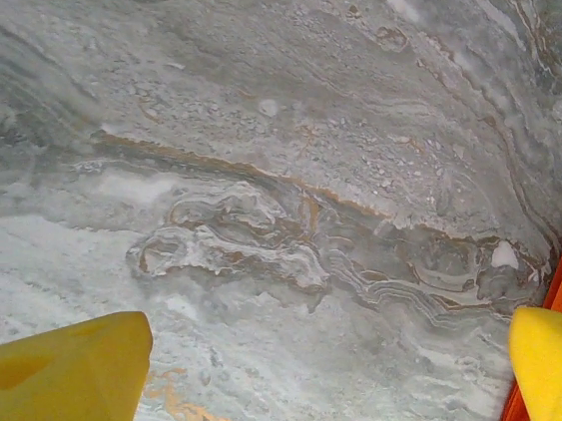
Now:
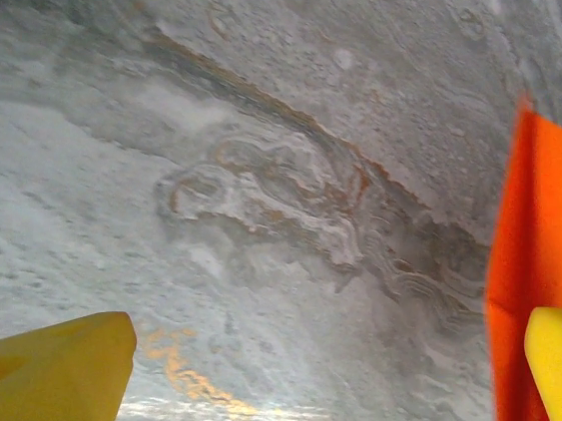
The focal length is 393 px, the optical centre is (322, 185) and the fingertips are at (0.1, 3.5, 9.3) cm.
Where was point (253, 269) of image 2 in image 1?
[225, 307]
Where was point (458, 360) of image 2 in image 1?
[460, 356]
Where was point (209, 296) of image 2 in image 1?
[190, 337]
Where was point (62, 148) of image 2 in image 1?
[47, 242]
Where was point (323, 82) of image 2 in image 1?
[254, 132]
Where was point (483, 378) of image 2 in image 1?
[495, 370]
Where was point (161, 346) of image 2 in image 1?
[157, 386]
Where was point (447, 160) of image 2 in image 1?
[397, 168]
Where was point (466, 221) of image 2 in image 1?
[433, 220]
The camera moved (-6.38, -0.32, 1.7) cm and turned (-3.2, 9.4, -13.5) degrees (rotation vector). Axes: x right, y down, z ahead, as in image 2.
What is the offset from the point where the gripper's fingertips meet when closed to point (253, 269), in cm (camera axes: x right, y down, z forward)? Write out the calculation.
In image 1: (225, 307)
Lens distortion: small
Corrected for the turn = (225, 307) rotated by (3.2, -9.4, 13.5) degrees = (130, 255)
Shift in x = 130 − 253 = -123 px
Pixels from centre = 130 − 322 = -192 px
Depth = (focal length × move right − pixels from centre × move ahead) ÷ shift = (393 × (-6.38) − (-192) × 1.7) ÷ (-123) = (-2507.34 − (-326.4)) ÷ (-123) = -2180.94 ÷ (-123) = 17.7 cm
Right of the camera = (x − centre x) × depth ÷ focal length = (253 − 322) × 17.7 ÷ 393 = -3.1 cm
Down from the camera = (y − centre y) × depth ÷ focal length = (269 − 185) × 17.7 ÷ 393 = 3.8 cm
From the fingertips = (right, down, depth) − fingertips = (-3.1, 3.8, 17.7) − (0.1, 3.5, 9.3) = (-3.2, 0.3, 8.4) cm
Is that point where the fingertips would close? no
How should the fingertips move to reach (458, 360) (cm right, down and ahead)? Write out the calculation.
In image 1: (460, 356)
Lens distortion: small
Corrected for the turn = (460, 356) rotated by (3.2, -9.4, 13.5) degrees = (351, 344)
Shift in x = 351 − 458 = -107 px
Pixels from centre = 351 − 322 = 29 px
Depth = (focal length × move right − pixels from centre × move ahead) ÷ shift = (393 × (-6.38) − 29 × 1.7) ÷ (-107) = (-2507.34 − 49.3) ÷ (-107) = -2556.64 ÷ (-107) = 23.9 cm
Right of the camera ≈ 8.4 cm
Down from the camera ≈ 10.8 cm
From the fingertips = (right, down, depth) − fingertips = (8.4, 10.8, 23.9) − (0.1, 3.5, 9.3) = (8.3, 7.3, 14.6) cm
Is that point where the fingertips would close? no
